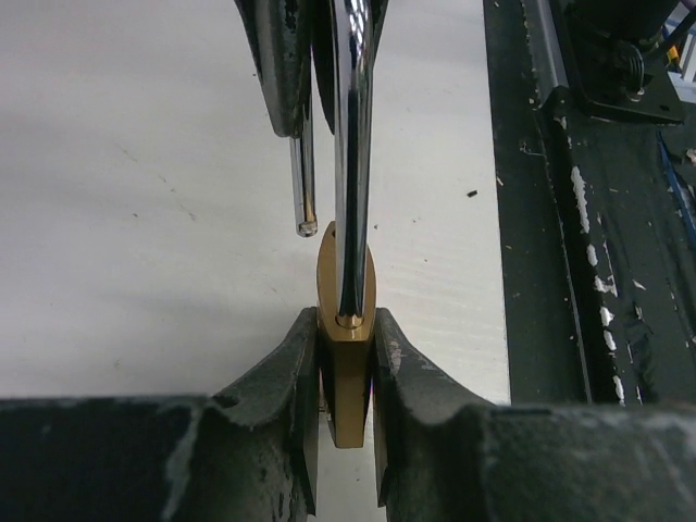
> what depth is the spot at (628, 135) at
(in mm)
263 mm
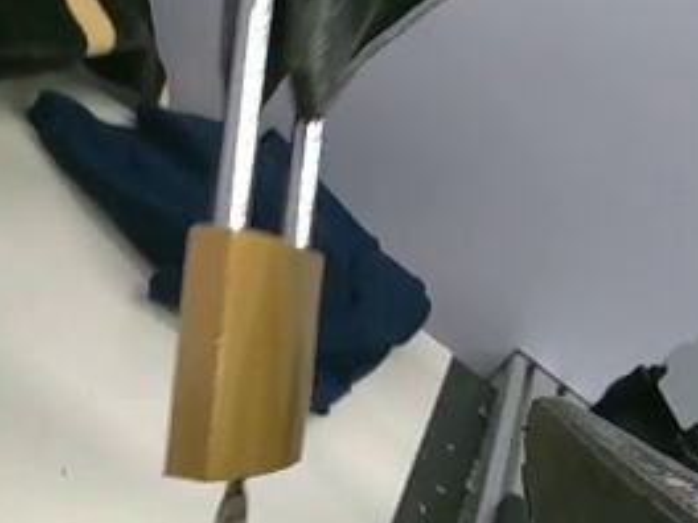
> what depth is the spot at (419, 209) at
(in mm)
813 mm
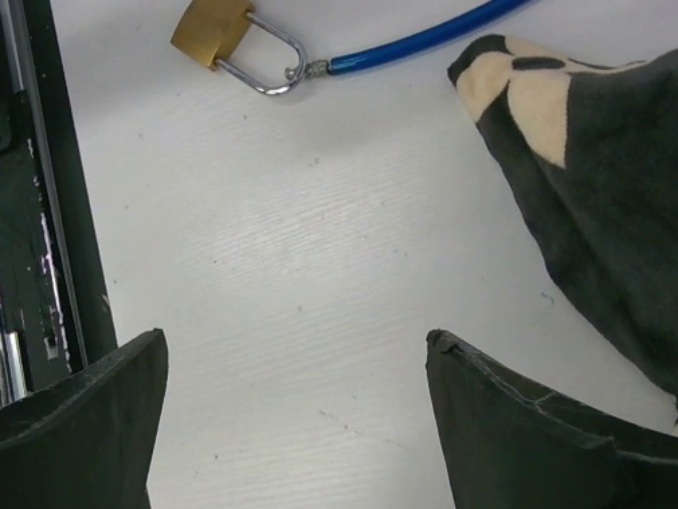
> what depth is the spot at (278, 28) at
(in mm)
395 mm
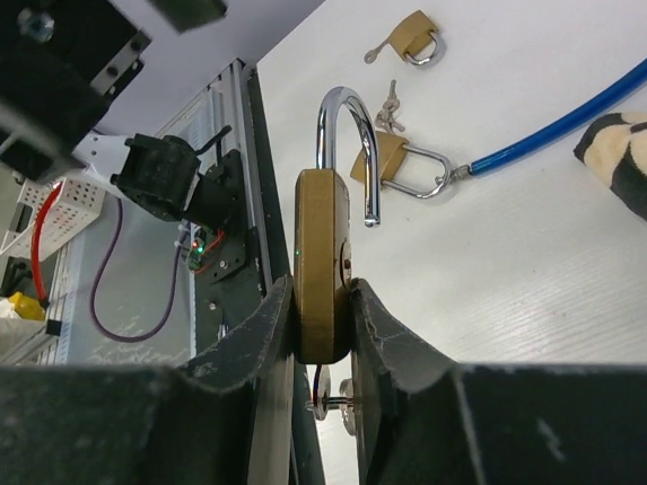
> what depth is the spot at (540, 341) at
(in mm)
308 mm
